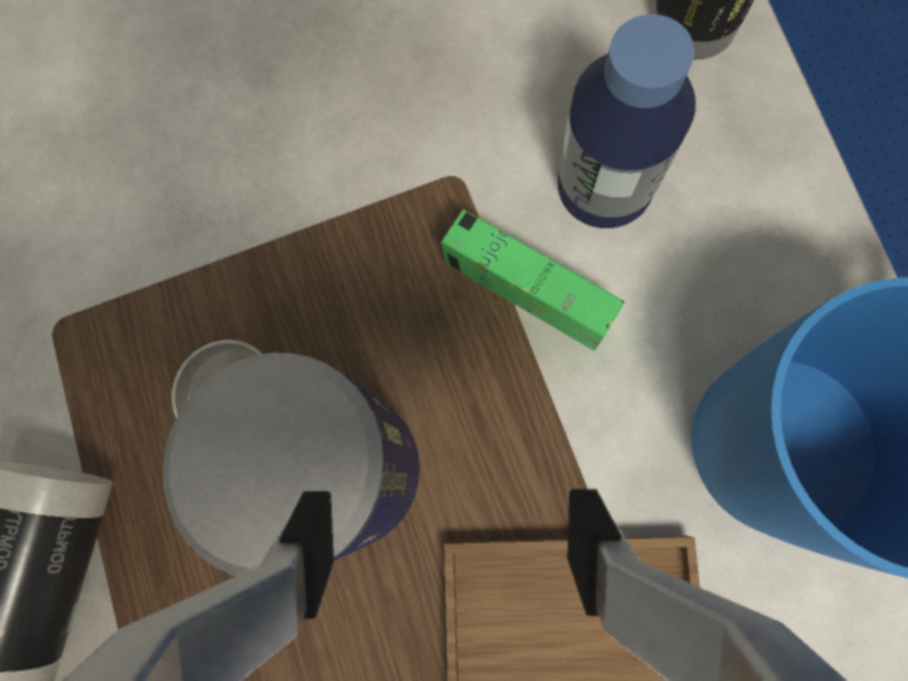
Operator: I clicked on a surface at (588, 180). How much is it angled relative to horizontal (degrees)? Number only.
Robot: 90
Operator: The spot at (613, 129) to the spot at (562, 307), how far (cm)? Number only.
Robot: 8
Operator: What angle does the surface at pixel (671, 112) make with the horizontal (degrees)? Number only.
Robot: 61
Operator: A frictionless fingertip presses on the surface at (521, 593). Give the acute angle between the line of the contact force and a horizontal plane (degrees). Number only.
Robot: 90
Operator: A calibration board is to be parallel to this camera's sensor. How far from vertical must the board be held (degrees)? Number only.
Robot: 77
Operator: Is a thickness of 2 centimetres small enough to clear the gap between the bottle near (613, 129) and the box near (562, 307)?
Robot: Yes.
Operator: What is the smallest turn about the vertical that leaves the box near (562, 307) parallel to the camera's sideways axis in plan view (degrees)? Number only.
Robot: 33
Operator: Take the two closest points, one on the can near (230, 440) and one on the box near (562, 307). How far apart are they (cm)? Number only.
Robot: 8
